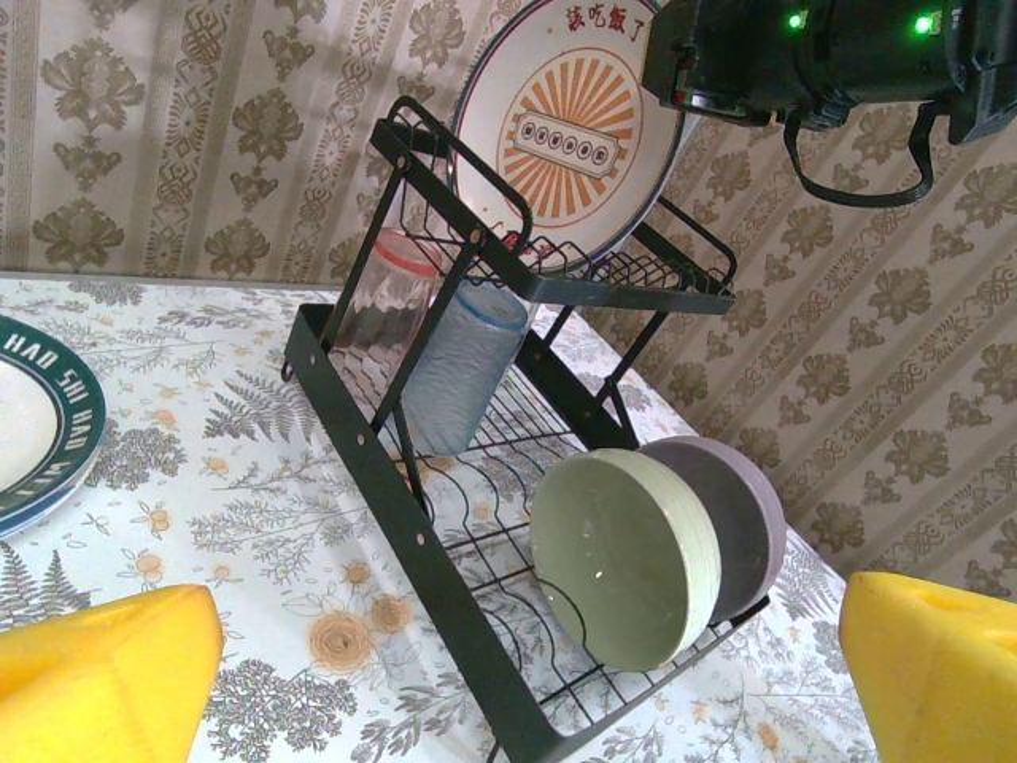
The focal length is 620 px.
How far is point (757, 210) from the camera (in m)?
0.852
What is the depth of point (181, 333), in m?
0.549
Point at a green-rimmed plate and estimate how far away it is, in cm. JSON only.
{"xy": [51, 393], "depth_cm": 41.5}
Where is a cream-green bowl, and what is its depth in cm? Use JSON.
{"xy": [626, 552], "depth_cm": 47.4}
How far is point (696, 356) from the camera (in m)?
0.932
